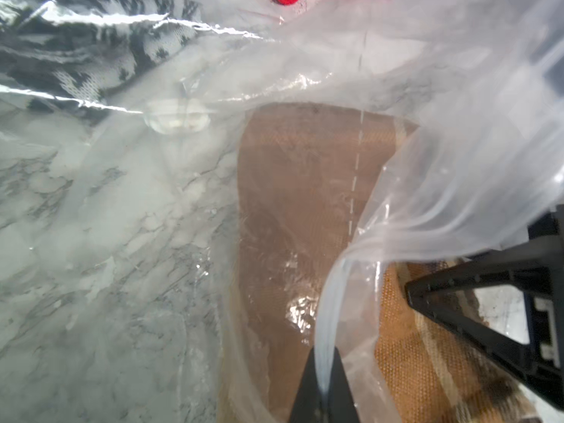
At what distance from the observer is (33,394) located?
0.562ft

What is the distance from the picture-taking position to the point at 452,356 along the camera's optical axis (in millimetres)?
140

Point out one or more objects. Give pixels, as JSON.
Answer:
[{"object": "round clear cap", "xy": [175, 118]}, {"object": "bag", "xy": [478, 139]}]

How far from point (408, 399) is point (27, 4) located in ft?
1.051

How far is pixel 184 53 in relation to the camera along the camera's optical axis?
257 millimetres

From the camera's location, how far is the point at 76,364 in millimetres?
177

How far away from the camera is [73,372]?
175 mm

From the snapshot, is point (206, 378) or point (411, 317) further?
point (206, 378)

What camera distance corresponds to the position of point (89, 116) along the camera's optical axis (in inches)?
9.40

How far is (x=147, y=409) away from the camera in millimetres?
169

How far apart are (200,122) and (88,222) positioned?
112mm

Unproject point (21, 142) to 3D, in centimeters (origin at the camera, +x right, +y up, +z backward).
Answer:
(-20.0, 5.0, -23.0)

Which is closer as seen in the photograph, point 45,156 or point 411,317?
point 411,317

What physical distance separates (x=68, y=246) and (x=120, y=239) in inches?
1.28

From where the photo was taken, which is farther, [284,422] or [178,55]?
[178,55]

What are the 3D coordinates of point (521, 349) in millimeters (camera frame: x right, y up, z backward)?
(115, -63, -108)

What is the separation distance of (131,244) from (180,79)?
0.480 ft

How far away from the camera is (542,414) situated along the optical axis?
16.2 cm
